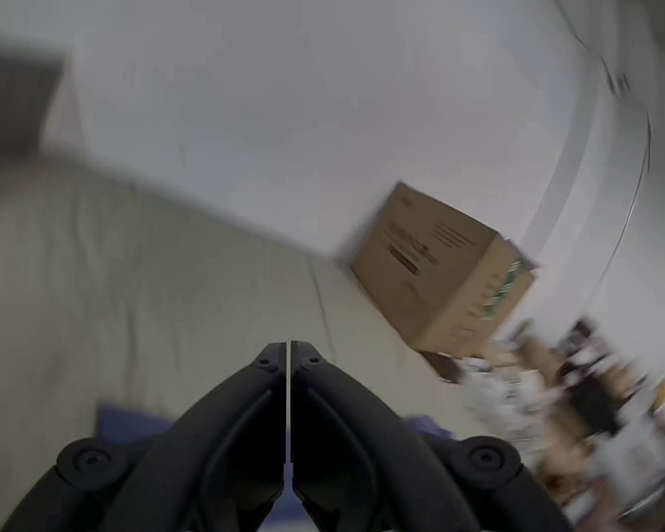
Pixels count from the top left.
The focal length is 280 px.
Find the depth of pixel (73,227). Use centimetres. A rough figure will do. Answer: Pixel (73,227) is at a depth of 43 cm.
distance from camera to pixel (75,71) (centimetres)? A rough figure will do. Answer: The z-distance from the camera to pixel (75,71) is 56 cm.
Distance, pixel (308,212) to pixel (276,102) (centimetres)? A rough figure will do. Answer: The distance separating pixel (308,212) and pixel (276,102) is roughly 49 cm.
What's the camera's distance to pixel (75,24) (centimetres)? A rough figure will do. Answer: From where the picture was taken, pixel (75,24) is about 45 cm away.
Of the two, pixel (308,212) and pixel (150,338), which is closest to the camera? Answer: When pixel (308,212) and pixel (150,338) are compared by distance to the camera, the closer is pixel (150,338).
